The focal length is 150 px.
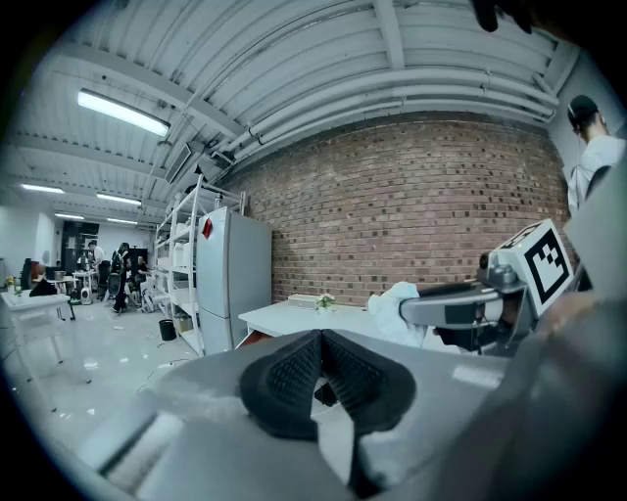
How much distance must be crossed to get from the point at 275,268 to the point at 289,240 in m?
0.331

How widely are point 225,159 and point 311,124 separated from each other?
1.232 metres

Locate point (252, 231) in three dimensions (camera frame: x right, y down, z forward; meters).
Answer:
(-0.564, -0.197, 1.205)

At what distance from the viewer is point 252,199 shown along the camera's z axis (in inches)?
67.51

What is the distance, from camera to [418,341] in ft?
0.465

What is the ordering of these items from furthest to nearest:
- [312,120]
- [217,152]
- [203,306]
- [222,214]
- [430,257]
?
[217,152] → [312,120] → [203,306] → [222,214] → [430,257]

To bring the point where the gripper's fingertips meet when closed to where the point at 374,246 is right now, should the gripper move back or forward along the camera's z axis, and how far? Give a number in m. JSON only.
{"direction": "forward", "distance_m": 0.961}

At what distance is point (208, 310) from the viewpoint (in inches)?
40.01

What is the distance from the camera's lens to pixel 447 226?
83.8 cm

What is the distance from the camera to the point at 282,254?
1445 mm

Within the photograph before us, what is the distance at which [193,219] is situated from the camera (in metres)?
1.136

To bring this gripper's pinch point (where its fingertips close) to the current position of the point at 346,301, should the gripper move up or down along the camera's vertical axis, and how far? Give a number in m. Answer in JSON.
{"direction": "down", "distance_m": 0.334}

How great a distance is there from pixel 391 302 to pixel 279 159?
6.278ft

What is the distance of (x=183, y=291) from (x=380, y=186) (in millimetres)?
2310

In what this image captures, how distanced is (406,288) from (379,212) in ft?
3.411

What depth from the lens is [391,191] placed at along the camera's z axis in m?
1.023

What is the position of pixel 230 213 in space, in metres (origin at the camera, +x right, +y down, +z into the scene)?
(-0.658, -0.307, 1.004)

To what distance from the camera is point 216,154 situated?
5.005ft

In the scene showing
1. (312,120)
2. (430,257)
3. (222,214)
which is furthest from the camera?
(312,120)

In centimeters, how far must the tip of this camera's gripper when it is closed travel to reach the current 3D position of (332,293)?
113.1

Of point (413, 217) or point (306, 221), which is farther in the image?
point (306, 221)

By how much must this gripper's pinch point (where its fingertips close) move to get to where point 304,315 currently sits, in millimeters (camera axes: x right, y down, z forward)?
(-96, 354, 819)

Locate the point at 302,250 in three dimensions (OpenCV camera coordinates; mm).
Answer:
(-141, -28, 1348)

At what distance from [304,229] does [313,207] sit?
0.216m

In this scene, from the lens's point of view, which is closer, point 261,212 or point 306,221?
point 306,221

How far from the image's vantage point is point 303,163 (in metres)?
1.401
